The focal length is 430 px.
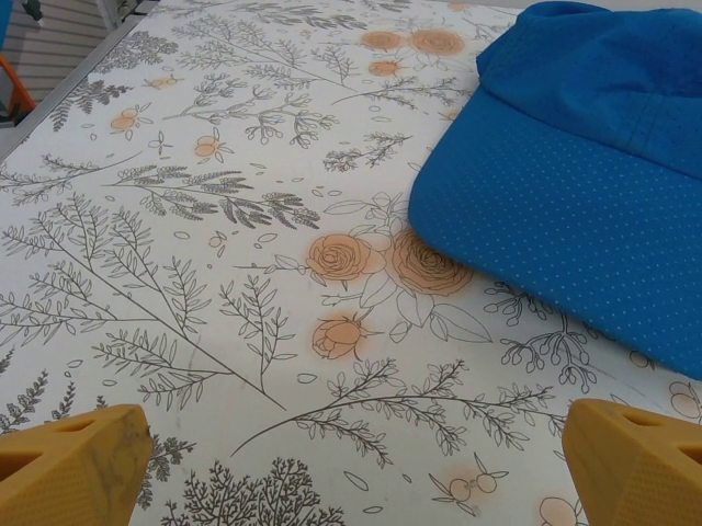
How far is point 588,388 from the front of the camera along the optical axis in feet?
0.527

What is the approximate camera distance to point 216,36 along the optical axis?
31.5 centimetres

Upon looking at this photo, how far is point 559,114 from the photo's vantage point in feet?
0.622

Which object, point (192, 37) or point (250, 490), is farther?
point (192, 37)

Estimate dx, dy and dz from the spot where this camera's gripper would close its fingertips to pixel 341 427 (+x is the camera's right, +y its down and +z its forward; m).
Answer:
(-0.004, 0.023, 0.057)

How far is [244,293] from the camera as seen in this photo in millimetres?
183

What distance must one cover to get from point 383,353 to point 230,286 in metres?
0.070

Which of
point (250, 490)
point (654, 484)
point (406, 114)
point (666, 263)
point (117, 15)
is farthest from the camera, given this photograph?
point (117, 15)

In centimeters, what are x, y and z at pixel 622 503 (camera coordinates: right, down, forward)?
(4.8, 4.2, 7.5)

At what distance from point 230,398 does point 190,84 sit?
21.0cm

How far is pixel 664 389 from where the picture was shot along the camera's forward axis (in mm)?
161

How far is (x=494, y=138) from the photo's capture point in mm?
204

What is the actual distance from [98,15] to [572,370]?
0.449 metres

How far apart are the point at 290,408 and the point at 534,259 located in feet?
0.341

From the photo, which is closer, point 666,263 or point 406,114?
point 666,263

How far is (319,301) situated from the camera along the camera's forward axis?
0.180m

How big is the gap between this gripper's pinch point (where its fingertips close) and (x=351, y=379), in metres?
0.068

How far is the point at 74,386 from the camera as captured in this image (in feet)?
0.515

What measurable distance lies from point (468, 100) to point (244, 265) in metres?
0.175

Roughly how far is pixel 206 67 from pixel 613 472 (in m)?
0.306

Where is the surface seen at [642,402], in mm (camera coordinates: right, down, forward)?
(109, 52, 158)

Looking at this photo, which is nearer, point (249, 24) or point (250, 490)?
point (250, 490)

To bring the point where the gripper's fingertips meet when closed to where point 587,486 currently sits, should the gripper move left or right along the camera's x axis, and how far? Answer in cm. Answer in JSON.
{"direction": "right", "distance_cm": 4.7}

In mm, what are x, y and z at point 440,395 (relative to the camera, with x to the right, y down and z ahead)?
(35, 48, 158)

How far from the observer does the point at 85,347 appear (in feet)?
0.545

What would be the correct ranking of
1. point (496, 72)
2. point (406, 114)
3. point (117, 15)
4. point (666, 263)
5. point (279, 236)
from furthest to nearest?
point (117, 15) → point (406, 114) → point (496, 72) → point (279, 236) → point (666, 263)

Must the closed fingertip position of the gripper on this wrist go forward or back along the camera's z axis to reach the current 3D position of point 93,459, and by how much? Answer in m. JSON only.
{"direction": "back", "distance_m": 0.017}
